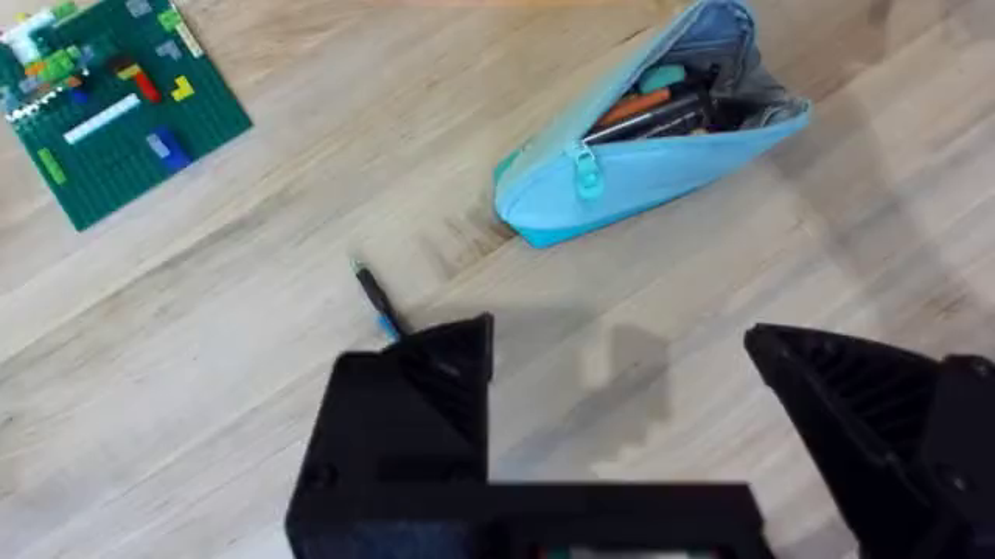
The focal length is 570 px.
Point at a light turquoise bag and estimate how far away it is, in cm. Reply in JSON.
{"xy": [571, 185], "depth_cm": 39.4}
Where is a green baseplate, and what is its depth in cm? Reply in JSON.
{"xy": [112, 165], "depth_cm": 45.7}
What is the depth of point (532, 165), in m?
0.396
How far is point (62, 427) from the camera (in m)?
0.435
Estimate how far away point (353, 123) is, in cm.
46.9
